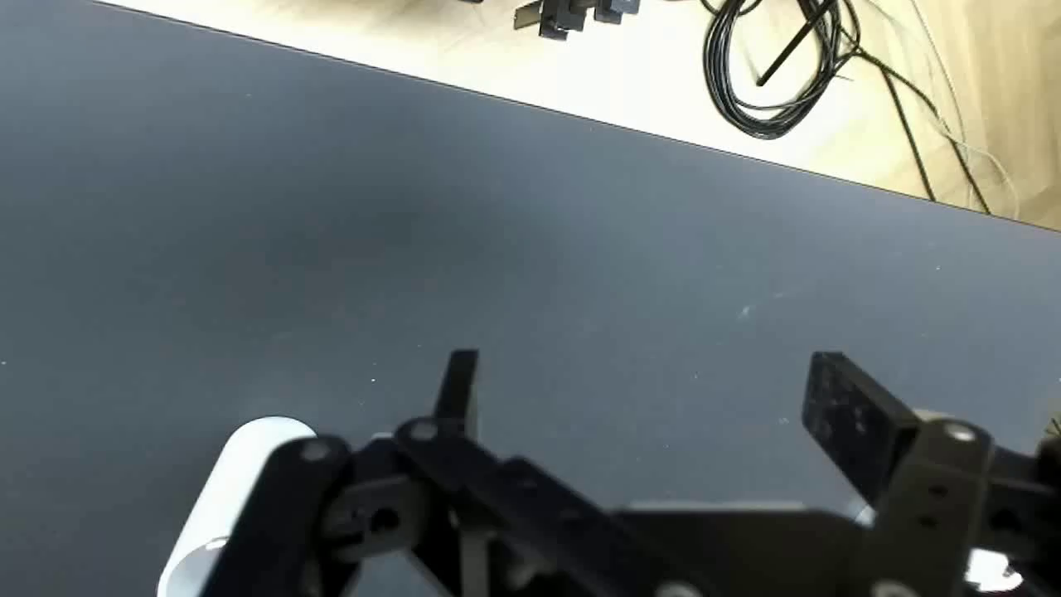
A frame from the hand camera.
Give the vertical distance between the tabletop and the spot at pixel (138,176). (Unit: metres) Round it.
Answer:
~0.00 m.
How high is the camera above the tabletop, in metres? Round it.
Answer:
~0.42 m.
